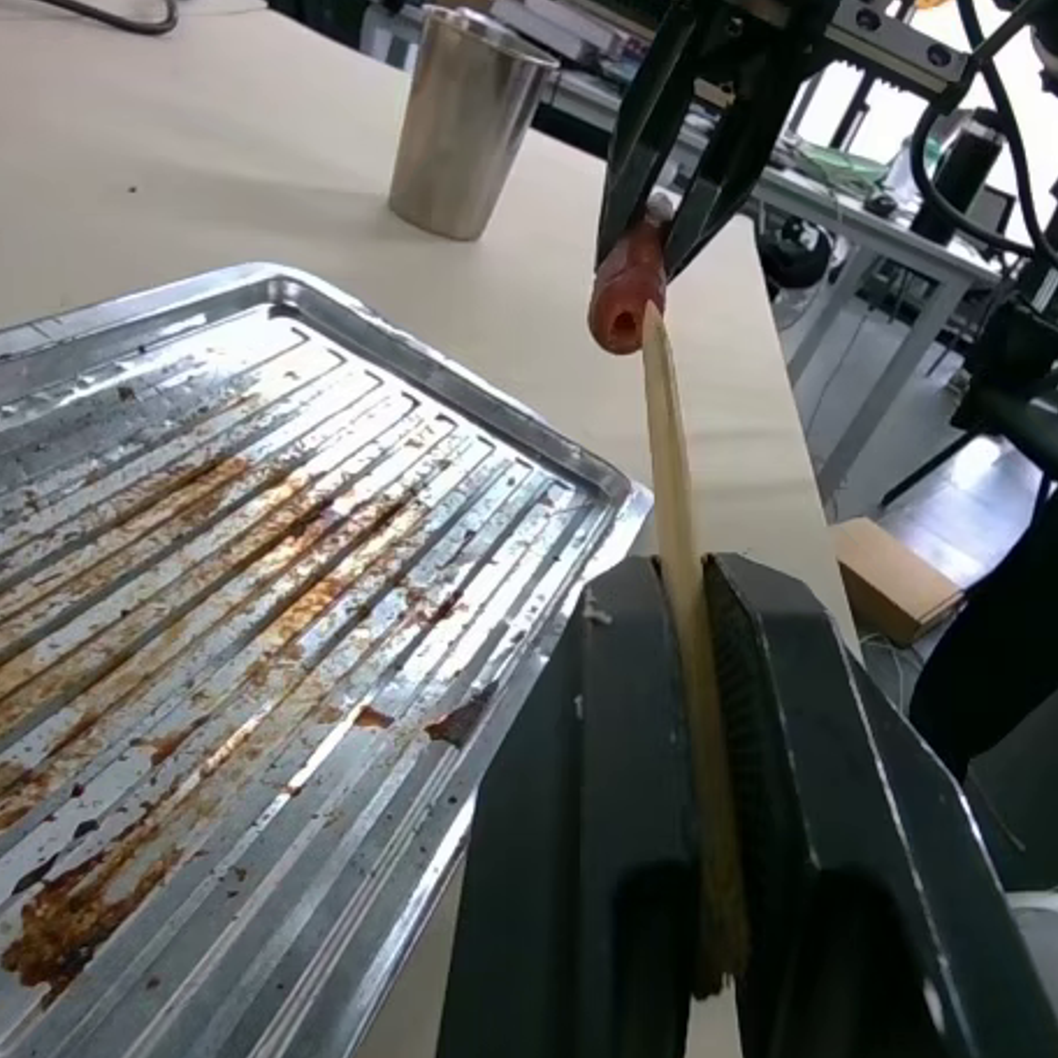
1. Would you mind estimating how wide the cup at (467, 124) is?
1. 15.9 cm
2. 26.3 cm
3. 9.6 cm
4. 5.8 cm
4
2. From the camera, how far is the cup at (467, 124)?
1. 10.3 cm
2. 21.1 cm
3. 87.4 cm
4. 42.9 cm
4
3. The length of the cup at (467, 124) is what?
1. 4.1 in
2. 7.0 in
1
